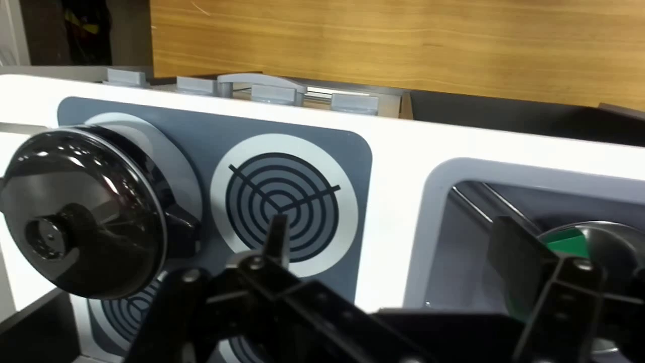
> the spot at x=469, y=64 vs the stove seen at x=211, y=136, which is further away
the spot at x=469, y=64
> The silver pan seen at x=617, y=241: less than 15cm from camera? Return a boolean.
false
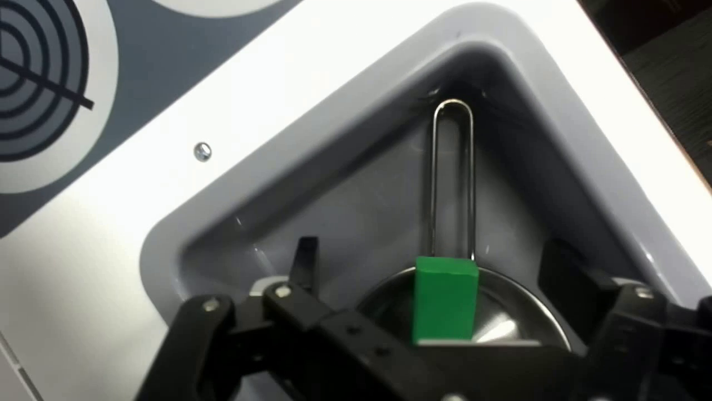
> the sink seen at x=311, y=136 vs the silver pan seen at x=517, y=303, which is further away
the silver pan
> The spot at x=158, y=328: less than 7.4cm from camera? Return a boolean.
false
